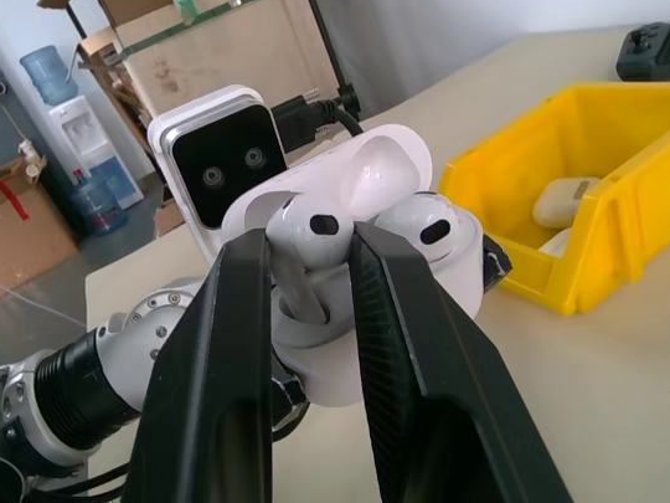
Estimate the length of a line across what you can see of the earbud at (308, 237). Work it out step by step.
True size ≈ 1.3 cm
Endpoints: (295, 258), (332, 202)
Size in pixels = √((332 − 295)² + (258 − 202)²) = 67 px
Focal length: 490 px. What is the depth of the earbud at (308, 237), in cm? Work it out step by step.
Distance from the camera = focal length × true size / size in pixels = 490 × 1.3 / 67 = 9.5 cm
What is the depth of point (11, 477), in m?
0.237
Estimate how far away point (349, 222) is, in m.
0.094
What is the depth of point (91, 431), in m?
0.245
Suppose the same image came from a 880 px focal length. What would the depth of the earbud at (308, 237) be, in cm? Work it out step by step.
Distance from the camera = focal length × true size / size in pixels = 880 × 1.3 / 67 = 17.1 cm
